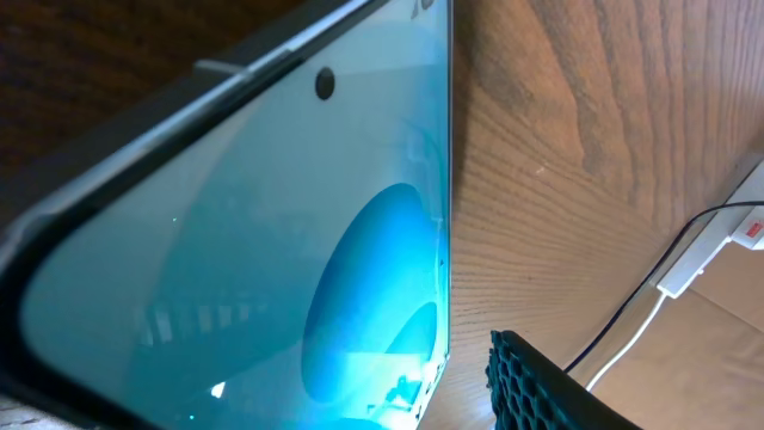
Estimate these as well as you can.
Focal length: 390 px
Give me the side offset to the phone at column 227, row 266, measured from the fingertips.
(A) right 0.9 in (B) left 0.9 in
Answer:
B
Which direction, up or down in its own view, must the hand go to point right at the phone at column 227, row 266?
(A) down (B) up
Answer:
B
